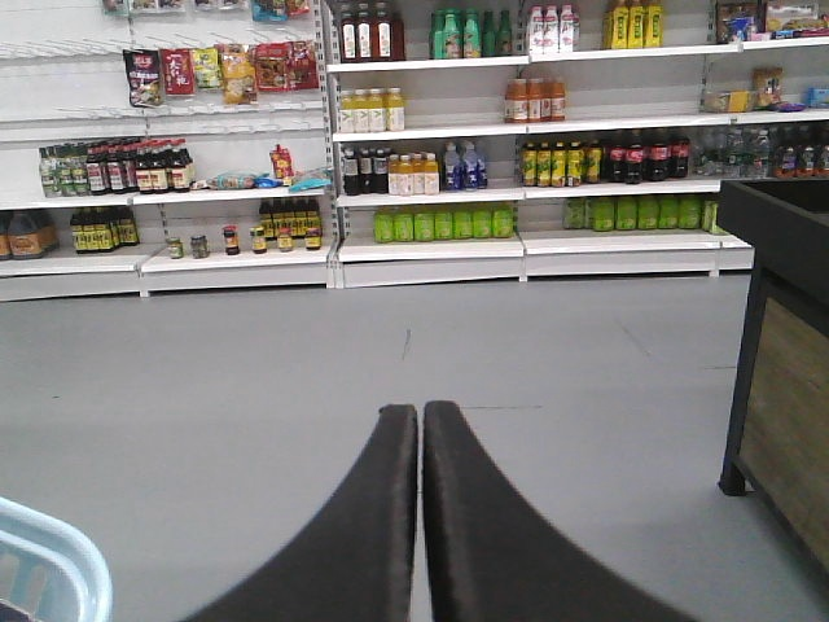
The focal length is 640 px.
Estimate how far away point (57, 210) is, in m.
3.37
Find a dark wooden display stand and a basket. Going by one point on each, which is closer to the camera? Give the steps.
Dark wooden display stand: at (779, 430), depth ≈ 131.9 cm
Basket: at (56, 579), depth ≈ 32.8 cm
Compare the depths: 32.8 < 131.9
Closer to the camera: basket
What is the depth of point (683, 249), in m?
3.00
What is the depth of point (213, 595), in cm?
134.8
